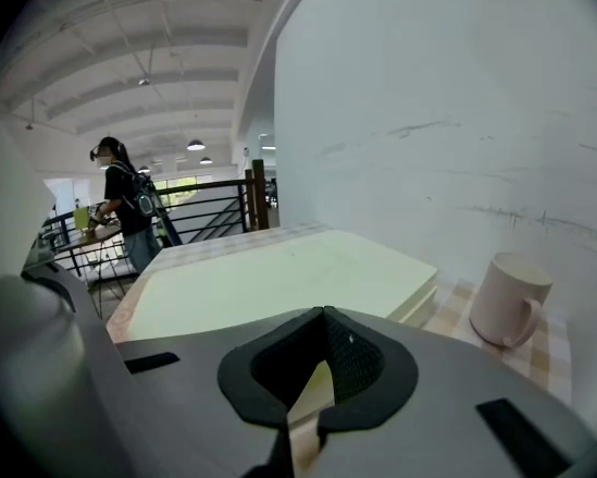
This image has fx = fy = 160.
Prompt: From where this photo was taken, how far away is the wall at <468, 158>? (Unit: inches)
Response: 6.5 inches or so.

